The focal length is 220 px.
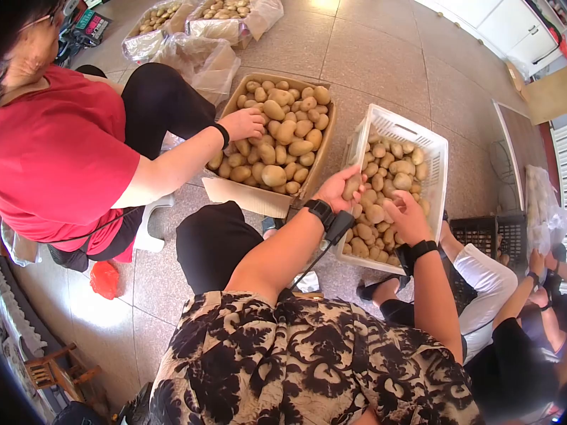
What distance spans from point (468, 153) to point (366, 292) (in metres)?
0.992

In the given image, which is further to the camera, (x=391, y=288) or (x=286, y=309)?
(x=391, y=288)

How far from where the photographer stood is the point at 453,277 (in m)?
0.786

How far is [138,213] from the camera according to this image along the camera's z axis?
0.466 meters

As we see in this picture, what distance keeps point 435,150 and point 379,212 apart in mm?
359

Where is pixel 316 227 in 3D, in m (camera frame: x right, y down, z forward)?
(0.063, 0.029, 0.422)

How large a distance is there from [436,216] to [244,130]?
62.1cm

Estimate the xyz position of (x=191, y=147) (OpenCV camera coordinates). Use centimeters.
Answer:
(-19.7, -13.5, 41.9)

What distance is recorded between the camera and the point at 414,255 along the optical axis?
1.200ft

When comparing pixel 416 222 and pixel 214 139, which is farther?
pixel 214 139

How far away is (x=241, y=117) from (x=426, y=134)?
0.595 m

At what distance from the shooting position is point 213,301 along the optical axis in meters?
0.255

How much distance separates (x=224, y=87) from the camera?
2.335 ft

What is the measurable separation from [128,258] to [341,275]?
0.770 meters

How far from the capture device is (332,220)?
1.416 feet

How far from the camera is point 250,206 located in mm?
697

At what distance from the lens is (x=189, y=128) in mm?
539

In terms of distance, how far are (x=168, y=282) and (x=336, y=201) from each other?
0.749 m

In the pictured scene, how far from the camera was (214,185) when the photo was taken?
64.1cm

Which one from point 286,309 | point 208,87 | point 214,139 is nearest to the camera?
point 286,309

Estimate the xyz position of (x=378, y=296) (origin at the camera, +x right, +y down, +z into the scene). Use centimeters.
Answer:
(32.5, 29.5, 66.7)

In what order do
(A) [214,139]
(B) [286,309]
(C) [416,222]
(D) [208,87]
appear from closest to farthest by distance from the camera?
1. (B) [286,309]
2. (C) [416,222]
3. (A) [214,139]
4. (D) [208,87]
